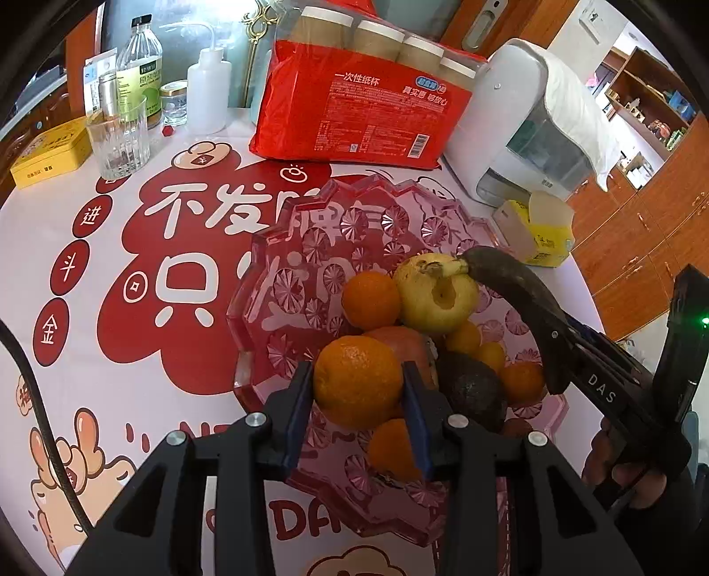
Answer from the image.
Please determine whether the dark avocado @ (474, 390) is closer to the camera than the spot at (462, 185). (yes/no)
Yes.
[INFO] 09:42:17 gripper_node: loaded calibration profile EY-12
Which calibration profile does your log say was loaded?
EY-12
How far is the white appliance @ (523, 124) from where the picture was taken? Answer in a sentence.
It's about 0.255 m away.
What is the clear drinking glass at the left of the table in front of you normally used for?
It is normally used for holding drinks.
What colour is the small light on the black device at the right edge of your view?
Green
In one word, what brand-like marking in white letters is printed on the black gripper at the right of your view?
DAS
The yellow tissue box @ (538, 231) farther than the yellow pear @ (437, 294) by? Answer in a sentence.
I'd say 0.135 m.
